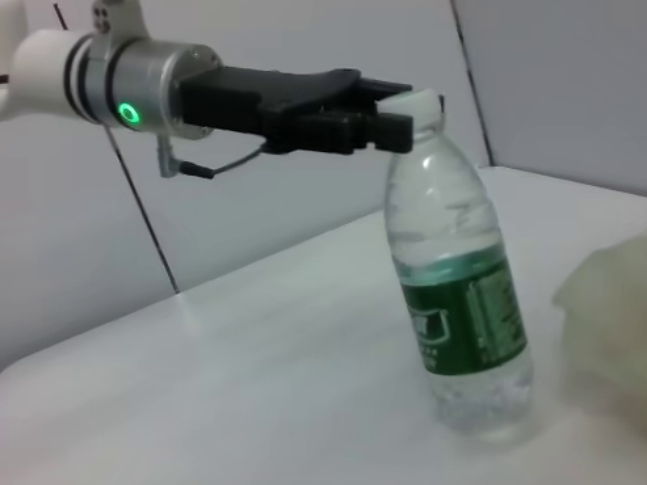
The plate seen at (631, 299) sits deeper in the scene than the bottle seen at (461, 299), by 0.063 m.
The spot at pixel (576, 186) sits deeper in the scene than the spot at pixel (414, 231), by 0.378 m.
The spot at pixel (584, 159) sits deeper in the scene than the spot at pixel (593, 351), by 0.356 m.
By my estimate, the spot at pixel (238, 455) is 0.522 m from the camera.
The segment joining the plate seen at (631, 299) and the bottle seen at (461, 299) has a length of 0.131 m.
Measured point to point, the spot at pixel (585, 307) and the spot at pixel (576, 186) are 0.366 m apart.
From where the picture was taken, the spot at pixel (512, 296) is about 0.432 m away.
